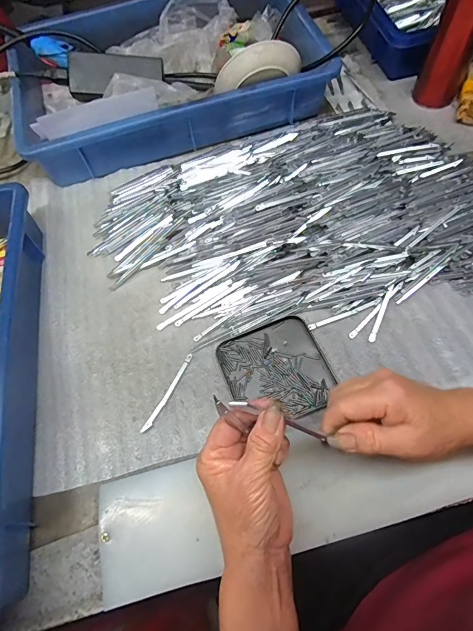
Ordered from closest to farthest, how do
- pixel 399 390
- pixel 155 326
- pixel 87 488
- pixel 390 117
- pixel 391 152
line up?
pixel 399 390 → pixel 87 488 → pixel 155 326 → pixel 391 152 → pixel 390 117

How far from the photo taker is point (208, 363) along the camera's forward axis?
39.2cm

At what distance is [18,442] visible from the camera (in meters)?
0.33

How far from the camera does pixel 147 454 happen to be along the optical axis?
354 mm

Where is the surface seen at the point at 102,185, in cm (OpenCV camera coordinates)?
(-18.6, -17.9, 51.6)

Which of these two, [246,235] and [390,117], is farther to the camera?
[390,117]

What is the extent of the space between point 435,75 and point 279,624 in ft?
2.13

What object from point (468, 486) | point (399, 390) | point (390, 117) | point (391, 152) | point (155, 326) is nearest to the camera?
point (399, 390)

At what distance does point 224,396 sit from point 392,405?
0.17 meters

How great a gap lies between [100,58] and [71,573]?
0.60m

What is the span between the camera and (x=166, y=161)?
539 mm

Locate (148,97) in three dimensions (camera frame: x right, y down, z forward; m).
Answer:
(-0.108, -0.266, 0.455)

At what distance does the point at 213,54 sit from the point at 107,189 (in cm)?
25.0

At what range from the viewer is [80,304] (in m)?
0.43

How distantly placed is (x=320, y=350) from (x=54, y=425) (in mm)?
276

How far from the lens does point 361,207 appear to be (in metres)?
0.42

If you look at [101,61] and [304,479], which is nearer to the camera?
[304,479]

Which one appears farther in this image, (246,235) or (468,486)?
(246,235)

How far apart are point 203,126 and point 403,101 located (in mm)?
306

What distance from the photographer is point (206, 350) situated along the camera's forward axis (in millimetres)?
398

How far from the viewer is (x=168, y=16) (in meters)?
0.52

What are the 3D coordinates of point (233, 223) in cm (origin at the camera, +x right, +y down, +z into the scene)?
(-0.3, -10.4, 42.4)

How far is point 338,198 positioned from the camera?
1.412 feet
